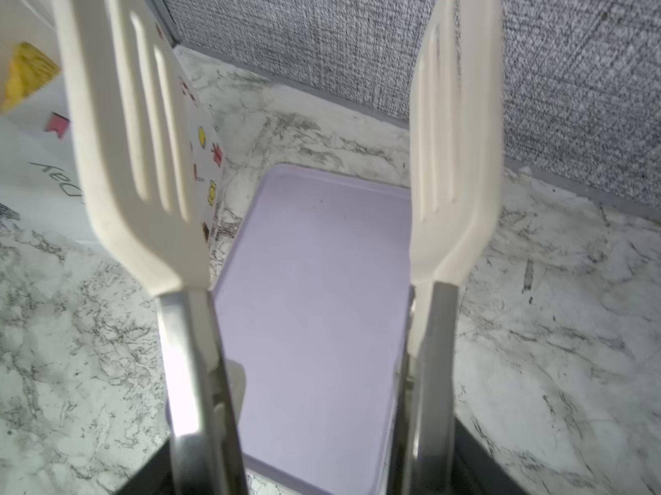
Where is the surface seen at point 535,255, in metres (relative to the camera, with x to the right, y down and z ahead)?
(0.277, 0.010, 0.383)

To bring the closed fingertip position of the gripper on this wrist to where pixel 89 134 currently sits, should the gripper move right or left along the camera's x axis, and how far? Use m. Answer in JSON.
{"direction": "left", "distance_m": 0.042}

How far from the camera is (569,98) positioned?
1.189ft

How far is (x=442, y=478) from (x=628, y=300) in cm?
44.9

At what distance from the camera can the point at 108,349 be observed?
1.269 feet

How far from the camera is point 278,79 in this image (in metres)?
0.561

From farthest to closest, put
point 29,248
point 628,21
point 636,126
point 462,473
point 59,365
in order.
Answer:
1. point 29,248
2. point 59,365
3. point 636,126
4. point 628,21
5. point 462,473

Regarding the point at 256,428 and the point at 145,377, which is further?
the point at 145,377

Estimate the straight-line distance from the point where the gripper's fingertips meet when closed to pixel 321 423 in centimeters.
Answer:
27.6

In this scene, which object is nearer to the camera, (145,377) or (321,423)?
(321,423)

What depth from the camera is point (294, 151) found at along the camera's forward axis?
48.2 cm

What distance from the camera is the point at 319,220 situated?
1.391 feet

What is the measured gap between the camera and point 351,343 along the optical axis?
359mm

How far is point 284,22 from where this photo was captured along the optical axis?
487 mm

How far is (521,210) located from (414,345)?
16.93 inches

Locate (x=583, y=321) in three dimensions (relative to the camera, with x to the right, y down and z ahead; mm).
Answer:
(309, 84, 350)

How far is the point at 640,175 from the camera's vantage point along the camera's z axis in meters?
0.388

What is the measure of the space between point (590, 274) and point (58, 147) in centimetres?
57.7

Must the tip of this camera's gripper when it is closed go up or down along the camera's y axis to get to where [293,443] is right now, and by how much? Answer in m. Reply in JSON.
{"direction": "down", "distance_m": 0.164}

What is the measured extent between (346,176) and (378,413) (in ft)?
1.033

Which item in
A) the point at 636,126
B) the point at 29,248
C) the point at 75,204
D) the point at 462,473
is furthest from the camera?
the point at 29,248

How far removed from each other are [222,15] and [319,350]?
63.2cm

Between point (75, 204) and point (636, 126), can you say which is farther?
point (636, 126)

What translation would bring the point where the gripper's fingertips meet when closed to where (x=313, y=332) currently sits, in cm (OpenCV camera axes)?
(-1.9, 5.6, 27.1)

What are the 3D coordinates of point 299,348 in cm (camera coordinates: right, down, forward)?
(-4.1, 12.2, 36.2)

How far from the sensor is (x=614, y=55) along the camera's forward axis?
0.311 meters

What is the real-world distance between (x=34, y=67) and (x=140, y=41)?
30.9cm
